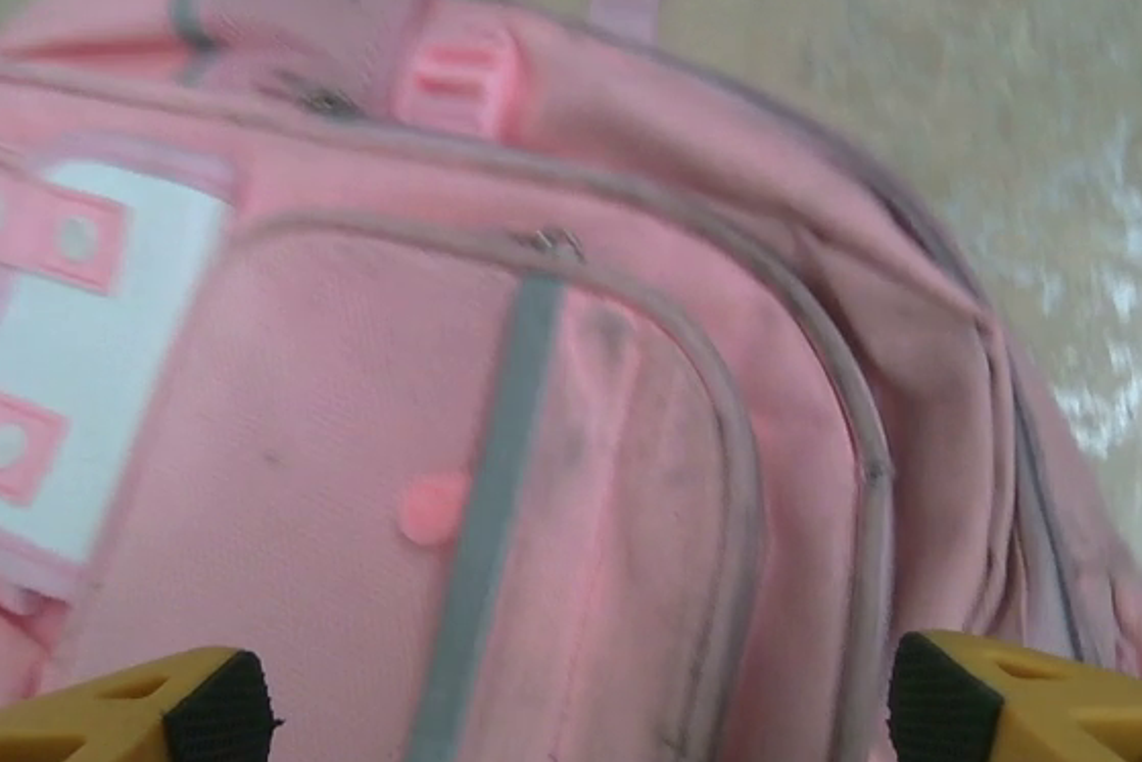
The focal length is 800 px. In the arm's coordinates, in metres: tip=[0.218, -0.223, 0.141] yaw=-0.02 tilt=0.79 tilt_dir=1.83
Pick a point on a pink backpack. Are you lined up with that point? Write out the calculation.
Pink backpack: pixel (419, 344)
Going straight down, the gripper lands at: (658, 665)
Offset right in the picture ≈ -0.047 m
Offset up in the picture ≈ 0.063 m
Picture right, in the arm's axes = (cos(yaw), sin(yaw)) = (cos(-0.02), sin(-0.02)) = (1.000, -0.020)
Picture up, in the arm's axes = (-sin(yaw), cos(yaw)) = (0.020, 1.000)
Move = offset right × picture right + offset up × picture up = -0.047 × (1.000, -0.020) + 0.063 × (0.020, 1.000) = (-0.046, 0.064) m
Goal = tip + move = (0.218, -0.223) + (-0.046, 0.064) = (0.172, -0.159) m
Length of the move = √((-0.046)² + 0.064²) = 0.079 m
Lined up (within 0.02 m)? 0.079 ≥ 0.02, so no
